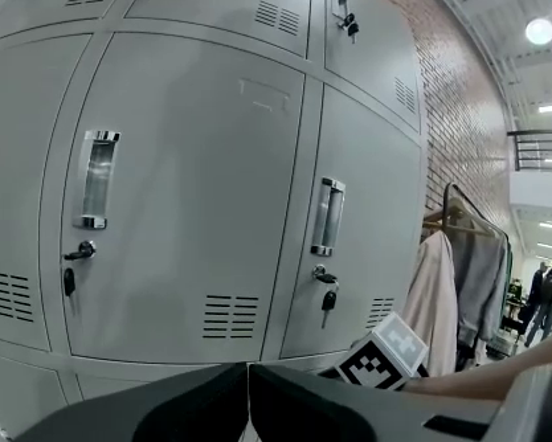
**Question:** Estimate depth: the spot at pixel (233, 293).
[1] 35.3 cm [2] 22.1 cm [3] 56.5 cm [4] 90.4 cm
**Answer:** [2]

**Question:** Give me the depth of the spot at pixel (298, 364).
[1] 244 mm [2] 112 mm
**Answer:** [1]

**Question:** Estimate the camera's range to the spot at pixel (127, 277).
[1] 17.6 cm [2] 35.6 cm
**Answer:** [1]

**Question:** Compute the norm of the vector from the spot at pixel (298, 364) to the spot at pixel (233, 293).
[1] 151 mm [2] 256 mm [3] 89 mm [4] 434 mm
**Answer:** [1]

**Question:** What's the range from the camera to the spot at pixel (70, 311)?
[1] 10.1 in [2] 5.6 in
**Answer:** [2]

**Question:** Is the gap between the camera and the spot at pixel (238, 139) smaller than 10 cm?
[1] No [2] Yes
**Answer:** [1]

